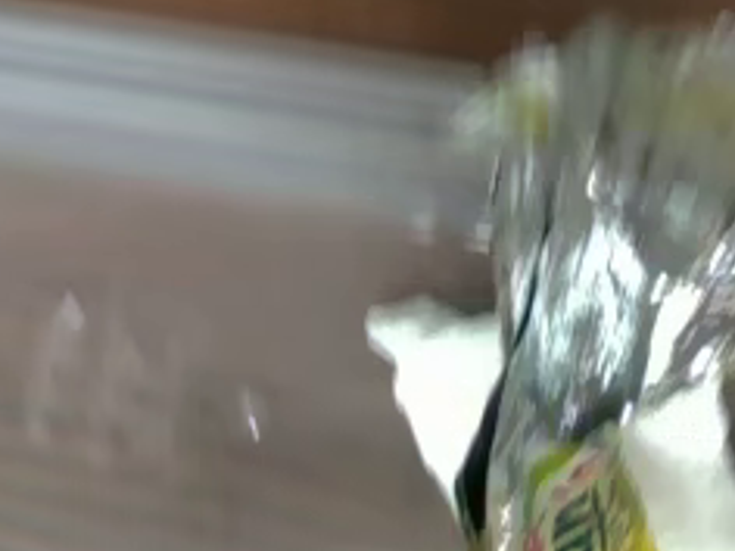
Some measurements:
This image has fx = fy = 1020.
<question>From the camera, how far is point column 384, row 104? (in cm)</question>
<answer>28.1</answer>
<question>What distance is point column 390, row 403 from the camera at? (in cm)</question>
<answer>26.9</answer>
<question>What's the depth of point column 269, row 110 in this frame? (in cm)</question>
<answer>28.4</answer>
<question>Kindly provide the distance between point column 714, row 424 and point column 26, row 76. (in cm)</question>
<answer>20.7</answer>
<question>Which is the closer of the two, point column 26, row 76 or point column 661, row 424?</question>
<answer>point column 661, row 424</answer>
